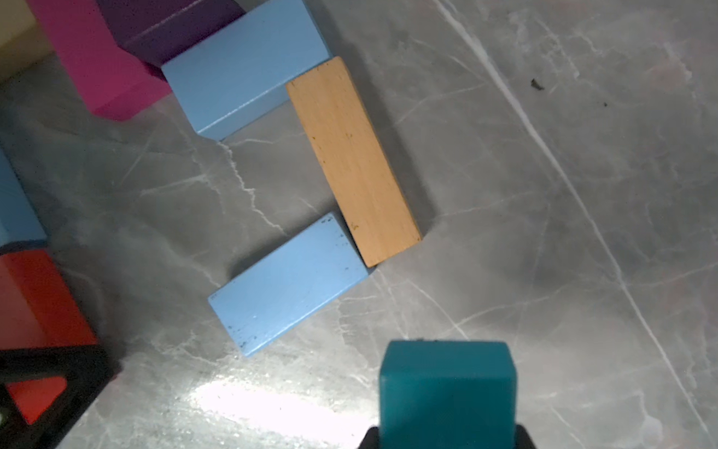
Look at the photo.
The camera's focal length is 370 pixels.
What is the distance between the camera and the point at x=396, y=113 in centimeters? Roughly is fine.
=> The point at x=396, y=113 sits about 16 cm away.
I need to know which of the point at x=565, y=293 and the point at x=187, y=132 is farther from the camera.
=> That would be the point at x=187, y=132.
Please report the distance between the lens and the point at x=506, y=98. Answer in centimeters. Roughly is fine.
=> About 15 cm.
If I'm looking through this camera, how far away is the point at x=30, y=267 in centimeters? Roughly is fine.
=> I'd say 18 cm.
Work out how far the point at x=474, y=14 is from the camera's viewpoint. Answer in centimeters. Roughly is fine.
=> That's 15 cm.
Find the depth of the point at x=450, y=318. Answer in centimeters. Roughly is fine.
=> Close to 16 cm.
